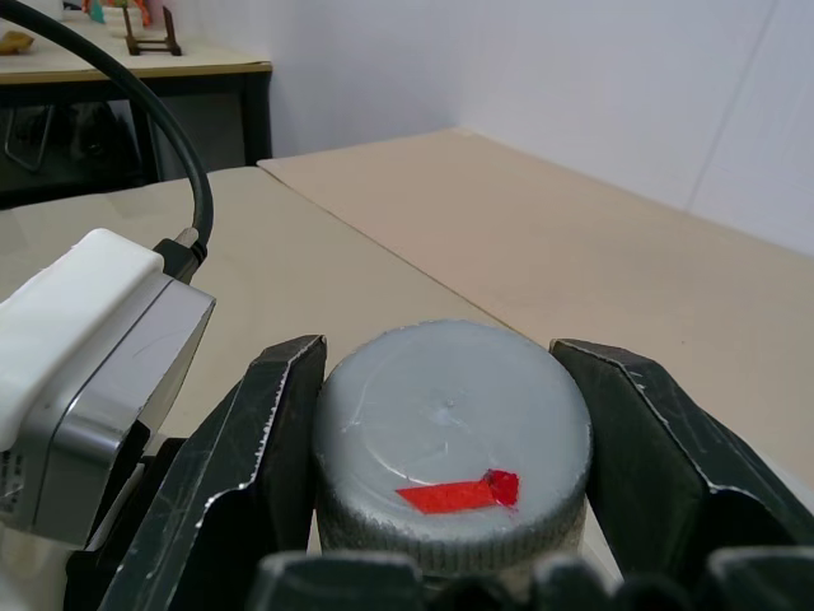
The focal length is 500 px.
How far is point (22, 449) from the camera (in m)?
0.077
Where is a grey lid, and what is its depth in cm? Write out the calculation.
Location: (441, 401)
Endpoints: (314, 448), (589, 448)
Span in pixels = 589 - 314 = 275 px
Physical span ≈ 4.1 cm
Distance = focal length × physical span / span in pixels = 500 × 4.1 / 275 = 7.5 cm
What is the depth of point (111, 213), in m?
0.521
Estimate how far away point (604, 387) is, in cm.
7.9
